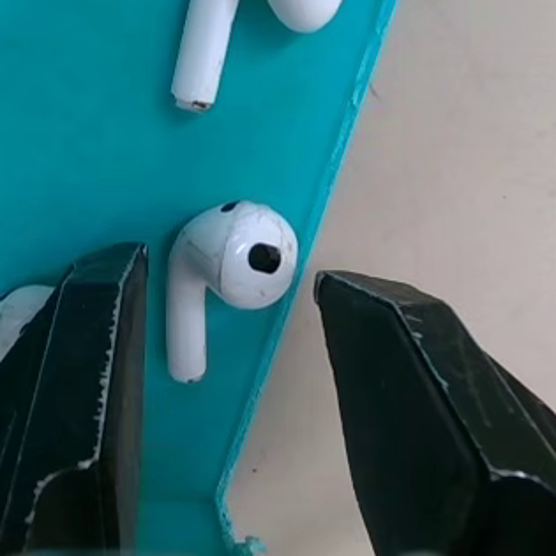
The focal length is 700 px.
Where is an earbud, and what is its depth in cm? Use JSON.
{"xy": [239, 249], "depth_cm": 9.0}
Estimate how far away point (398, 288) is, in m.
0.086
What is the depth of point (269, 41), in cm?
9.3
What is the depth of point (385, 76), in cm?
10.0
